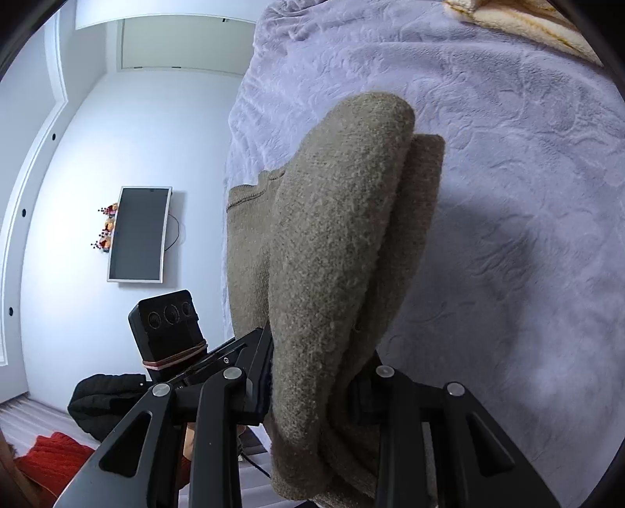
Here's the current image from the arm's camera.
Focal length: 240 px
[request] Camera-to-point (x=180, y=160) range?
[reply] 64.3 inches
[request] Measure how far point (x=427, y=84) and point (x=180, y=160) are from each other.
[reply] 78.7 inches
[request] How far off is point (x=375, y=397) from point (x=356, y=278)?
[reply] 1.7 inches
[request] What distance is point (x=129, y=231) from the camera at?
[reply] 53.0 inches
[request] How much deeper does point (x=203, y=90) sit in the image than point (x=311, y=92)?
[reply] 58.4 inches
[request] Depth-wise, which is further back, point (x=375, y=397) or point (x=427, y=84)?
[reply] point (x=427, y=84)
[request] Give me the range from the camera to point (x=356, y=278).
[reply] 2.6 inches
